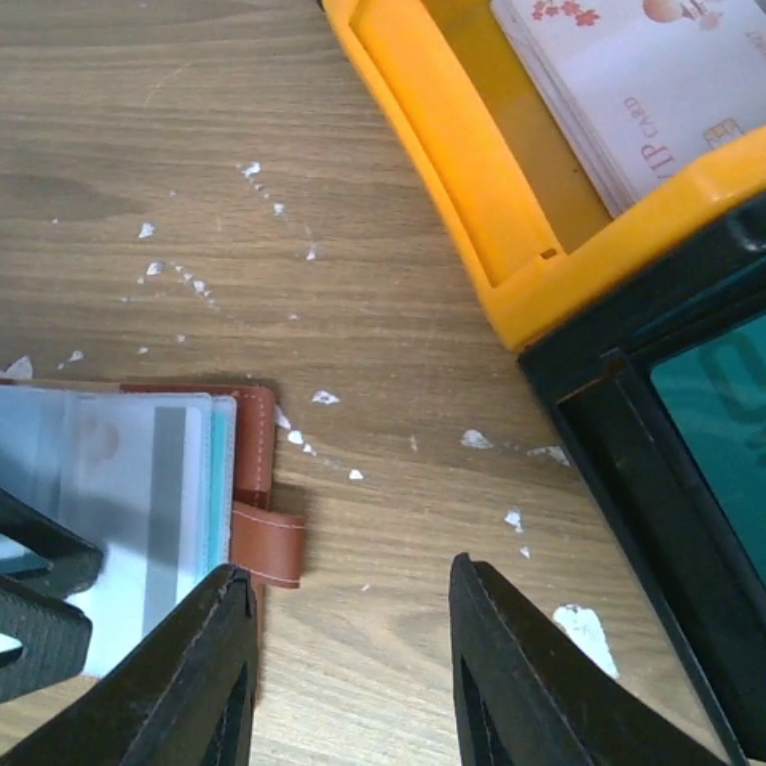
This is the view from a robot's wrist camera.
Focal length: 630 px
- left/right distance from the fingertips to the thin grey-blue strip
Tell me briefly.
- Just about 5.9 centimeters left.
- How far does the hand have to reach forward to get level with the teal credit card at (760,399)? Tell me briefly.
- About 7.3 centimeters along the axis.
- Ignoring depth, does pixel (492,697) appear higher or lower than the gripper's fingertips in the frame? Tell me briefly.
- Pixel (492,697) is lower in the frame.
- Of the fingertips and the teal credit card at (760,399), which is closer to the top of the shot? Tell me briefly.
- The teal credit card at (760,399) is closer to the top edge than the fingertips.
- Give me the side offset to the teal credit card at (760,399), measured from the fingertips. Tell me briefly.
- About 10.7 centimeters right.
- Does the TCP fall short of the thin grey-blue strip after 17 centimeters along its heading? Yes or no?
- no
